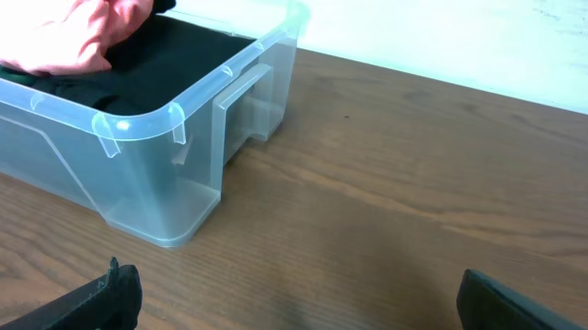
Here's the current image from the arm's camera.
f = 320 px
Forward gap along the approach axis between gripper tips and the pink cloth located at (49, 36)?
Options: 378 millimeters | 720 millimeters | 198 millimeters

198 millimeters

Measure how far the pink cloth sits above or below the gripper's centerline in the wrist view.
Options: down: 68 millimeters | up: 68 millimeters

up: 68 millimeters

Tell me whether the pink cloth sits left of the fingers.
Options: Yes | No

Yes

